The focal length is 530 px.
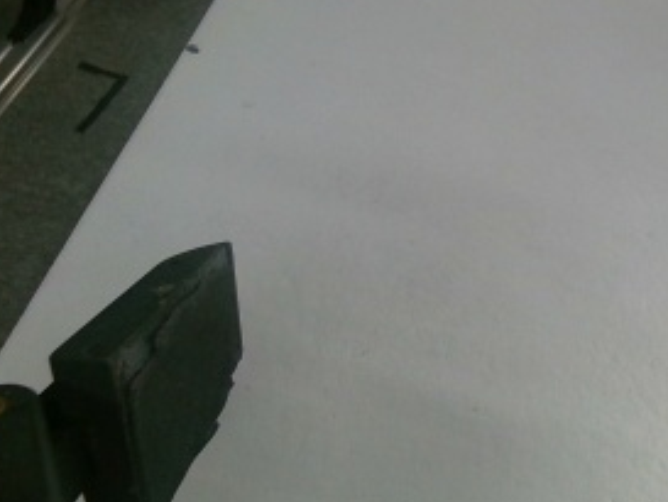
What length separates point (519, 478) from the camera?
119 millimetres

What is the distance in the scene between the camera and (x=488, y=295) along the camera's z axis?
145 mm

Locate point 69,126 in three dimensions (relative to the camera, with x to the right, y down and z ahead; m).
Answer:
(-0.503, -0.240, 1.100)

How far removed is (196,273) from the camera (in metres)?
0.086

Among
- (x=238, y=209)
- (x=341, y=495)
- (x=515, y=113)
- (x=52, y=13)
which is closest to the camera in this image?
(x=341, y=495)

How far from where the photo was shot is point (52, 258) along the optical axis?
3.066 ft

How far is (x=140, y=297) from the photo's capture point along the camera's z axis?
3.14 inches

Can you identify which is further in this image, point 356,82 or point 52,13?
point 52,13

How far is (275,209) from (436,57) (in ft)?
0.300

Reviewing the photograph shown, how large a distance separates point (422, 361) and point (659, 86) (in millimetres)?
157

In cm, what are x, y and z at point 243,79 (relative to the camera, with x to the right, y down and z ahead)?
(-2.9, -5.7, 18.2)

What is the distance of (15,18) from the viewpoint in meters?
1.251

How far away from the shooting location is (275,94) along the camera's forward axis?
180 millimetres

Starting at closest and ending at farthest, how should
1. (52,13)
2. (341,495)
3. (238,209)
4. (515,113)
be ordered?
(341,495) → (238,209) → (515,113) → (52,13)

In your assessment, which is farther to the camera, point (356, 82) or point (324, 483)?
point (356, 82)

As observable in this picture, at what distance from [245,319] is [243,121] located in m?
0.068

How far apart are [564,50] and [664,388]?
5.48 inches

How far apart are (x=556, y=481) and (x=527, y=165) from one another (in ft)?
0.326

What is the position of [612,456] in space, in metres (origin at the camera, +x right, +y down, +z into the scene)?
(0.069, 0.051, 0.122)

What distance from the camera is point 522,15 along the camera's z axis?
8.45 inches

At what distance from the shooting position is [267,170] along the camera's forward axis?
16.3 cm

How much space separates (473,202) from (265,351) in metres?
0.078

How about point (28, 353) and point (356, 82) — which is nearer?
point (28, 353)
